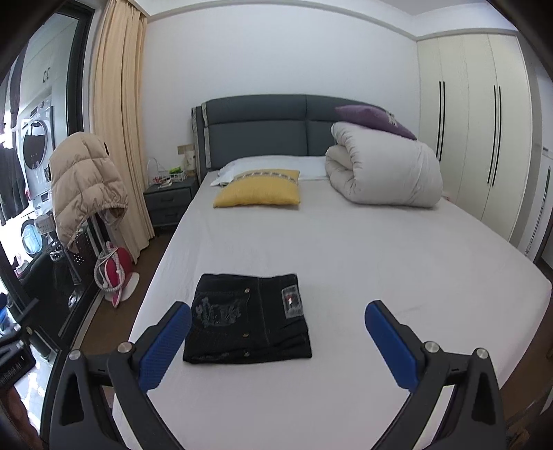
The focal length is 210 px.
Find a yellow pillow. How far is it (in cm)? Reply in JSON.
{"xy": [265, 186], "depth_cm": 102.8}
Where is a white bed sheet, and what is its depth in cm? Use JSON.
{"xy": [444, 274], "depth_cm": 55.0}
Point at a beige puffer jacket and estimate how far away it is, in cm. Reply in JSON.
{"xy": [99, 186], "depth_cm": 87.5}
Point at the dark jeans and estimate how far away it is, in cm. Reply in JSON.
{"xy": [244, 319], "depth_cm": 46.0}
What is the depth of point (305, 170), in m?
1.52
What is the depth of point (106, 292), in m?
1.08
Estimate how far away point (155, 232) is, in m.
1.78
